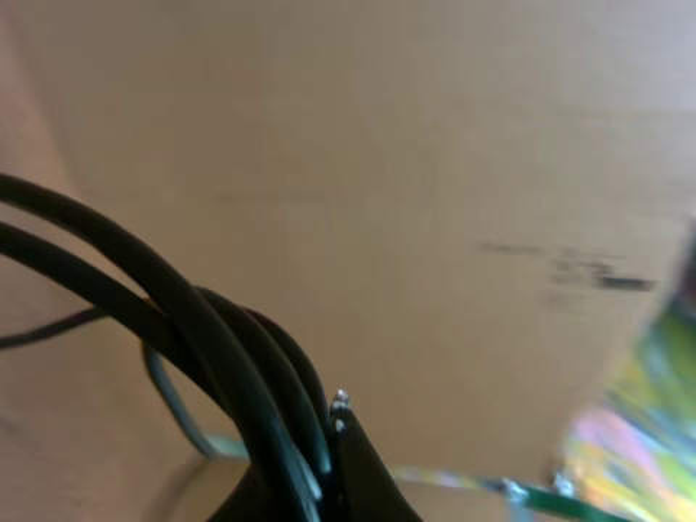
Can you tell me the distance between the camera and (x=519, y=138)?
51.1 centimetres

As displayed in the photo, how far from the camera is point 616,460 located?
3.735 ft

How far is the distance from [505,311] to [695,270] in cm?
131.9

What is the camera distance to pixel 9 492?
0.493m

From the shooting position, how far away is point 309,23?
1.443 feet

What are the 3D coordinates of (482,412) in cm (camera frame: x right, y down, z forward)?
(24.7, 28.0, 88.1)

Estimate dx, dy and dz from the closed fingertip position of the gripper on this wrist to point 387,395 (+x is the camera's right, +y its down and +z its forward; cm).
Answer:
(7.7, 21.1, 77.0)

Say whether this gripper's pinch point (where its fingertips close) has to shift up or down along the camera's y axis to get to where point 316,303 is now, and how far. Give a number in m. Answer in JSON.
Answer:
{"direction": "down", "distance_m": 0.031}

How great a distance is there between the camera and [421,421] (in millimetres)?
920

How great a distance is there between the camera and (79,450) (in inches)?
24.09

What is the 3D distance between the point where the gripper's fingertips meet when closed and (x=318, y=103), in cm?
44.7

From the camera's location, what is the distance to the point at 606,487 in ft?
3.568

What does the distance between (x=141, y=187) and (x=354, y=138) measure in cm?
27.9

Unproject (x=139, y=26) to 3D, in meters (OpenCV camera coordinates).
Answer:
(-0.203, -0.229, 0.449)

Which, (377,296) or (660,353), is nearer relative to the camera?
(377,296)

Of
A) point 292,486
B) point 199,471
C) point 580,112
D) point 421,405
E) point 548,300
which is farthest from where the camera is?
point 199,471

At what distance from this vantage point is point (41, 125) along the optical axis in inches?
19.85

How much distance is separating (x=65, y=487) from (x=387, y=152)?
0.587 metres

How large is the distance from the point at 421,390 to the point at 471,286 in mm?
271

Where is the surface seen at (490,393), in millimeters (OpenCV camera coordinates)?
(250, 233, 838)

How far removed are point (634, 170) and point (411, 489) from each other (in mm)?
837

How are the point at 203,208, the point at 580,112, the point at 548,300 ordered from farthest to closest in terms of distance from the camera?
1. the point at 548,300
2. the point at 203,208
3. the point at 580,112

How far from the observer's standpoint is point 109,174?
0.573 meters

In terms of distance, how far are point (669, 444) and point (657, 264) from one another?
806 millimetres

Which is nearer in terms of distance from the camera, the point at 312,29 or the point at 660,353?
the point at 312,29

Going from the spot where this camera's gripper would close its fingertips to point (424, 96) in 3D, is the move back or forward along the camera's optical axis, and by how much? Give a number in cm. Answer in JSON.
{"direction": "forward", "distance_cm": 38.9}
